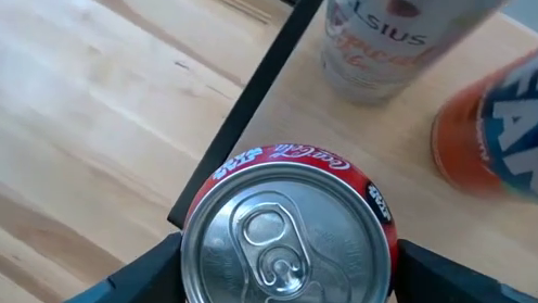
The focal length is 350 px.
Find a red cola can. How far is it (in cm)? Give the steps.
Position in the image: (291, 247)
Edge pixels: (183, 235), (390, 277)
Span in the image = √((390 − 183)² + (277 − 235)²) = 211 px
True span ≈ 5.5 cm
Depth = focal length × true span ÷ span in the image = 350 × 5.5 ÷ 211 = 9.1 cm
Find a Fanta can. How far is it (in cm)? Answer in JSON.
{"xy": [520, 127], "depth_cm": 12.1}
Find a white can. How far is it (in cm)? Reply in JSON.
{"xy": [392, 34], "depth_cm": 11.3}
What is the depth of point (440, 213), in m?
0.208
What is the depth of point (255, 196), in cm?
9.3
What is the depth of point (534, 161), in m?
0.119
